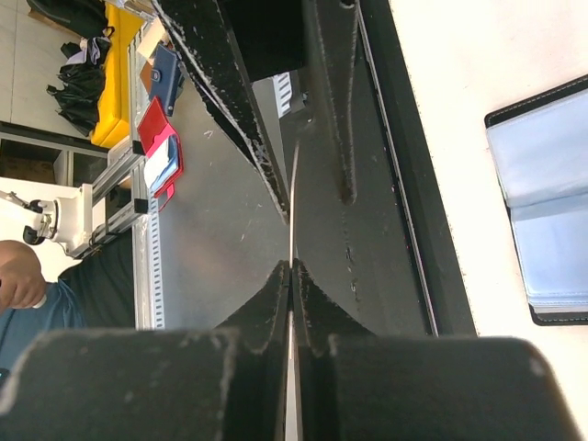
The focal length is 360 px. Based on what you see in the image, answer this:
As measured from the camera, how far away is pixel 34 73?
2.211 m

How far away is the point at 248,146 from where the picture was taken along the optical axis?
0.465ft

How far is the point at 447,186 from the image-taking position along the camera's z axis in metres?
0.295

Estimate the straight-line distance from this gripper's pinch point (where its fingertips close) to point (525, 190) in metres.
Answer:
0.189

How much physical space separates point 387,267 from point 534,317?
11.8 centimetres

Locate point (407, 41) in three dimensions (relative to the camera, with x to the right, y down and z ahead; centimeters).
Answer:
(10.5, -17.1, 33.1)

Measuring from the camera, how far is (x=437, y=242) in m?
0.299

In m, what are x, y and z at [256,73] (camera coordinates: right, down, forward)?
(-0.017, -0.068, 0.160)

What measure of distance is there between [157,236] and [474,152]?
546 mm

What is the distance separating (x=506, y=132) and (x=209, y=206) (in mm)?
398

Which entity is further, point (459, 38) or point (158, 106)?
point (158, 106)

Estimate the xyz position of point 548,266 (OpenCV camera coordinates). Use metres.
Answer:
(0.168, 0.028, 0.235)

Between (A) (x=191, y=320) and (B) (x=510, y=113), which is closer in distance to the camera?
(B) (x=510, y=113)

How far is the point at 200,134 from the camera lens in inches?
22.45

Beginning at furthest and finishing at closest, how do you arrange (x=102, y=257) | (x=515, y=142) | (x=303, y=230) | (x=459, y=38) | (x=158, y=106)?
(x=102, y=257) > (x=158, y=106) > (x=303, y=230) > (x=459, y=38) > (x=515, y=142)

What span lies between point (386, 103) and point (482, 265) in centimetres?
17.3

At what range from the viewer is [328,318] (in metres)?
0.086

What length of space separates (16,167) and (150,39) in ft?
7.261

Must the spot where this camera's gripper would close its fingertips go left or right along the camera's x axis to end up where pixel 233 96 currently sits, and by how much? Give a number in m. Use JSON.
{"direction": "left", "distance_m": 0.021}

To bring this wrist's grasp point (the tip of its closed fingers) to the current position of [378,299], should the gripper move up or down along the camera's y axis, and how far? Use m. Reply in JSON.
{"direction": "down", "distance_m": 0.051}

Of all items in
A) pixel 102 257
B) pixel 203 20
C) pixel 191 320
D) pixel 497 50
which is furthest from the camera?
pixel 102 257

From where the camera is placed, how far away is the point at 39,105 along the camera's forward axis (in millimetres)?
2200

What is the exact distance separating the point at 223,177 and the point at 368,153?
0.799 feet

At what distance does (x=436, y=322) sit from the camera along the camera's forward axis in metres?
0.294

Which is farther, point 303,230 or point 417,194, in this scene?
point 303,230

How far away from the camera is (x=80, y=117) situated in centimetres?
220.8

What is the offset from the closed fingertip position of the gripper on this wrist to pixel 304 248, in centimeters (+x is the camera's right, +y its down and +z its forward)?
(1.2, 0.8, 24.6)
